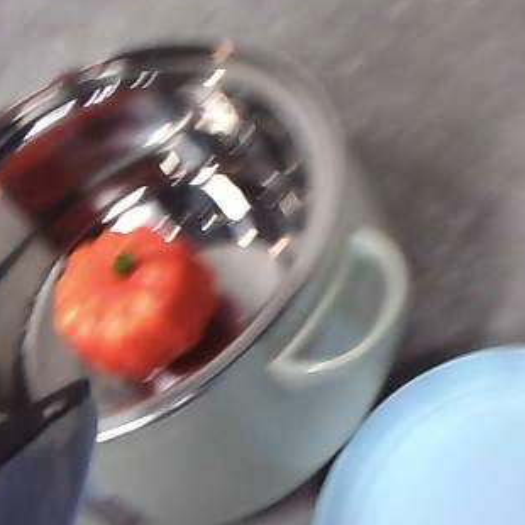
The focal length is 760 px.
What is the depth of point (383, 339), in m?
0.300
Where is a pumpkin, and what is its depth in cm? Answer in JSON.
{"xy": [131, 307], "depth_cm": 36.2}
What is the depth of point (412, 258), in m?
0.456
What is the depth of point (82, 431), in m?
0.119
